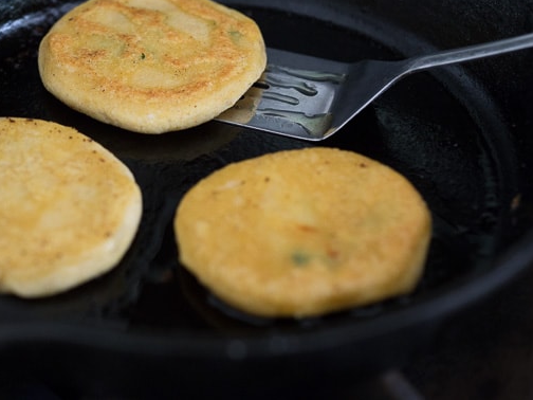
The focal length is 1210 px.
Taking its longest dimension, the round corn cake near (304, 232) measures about 0.095 m.
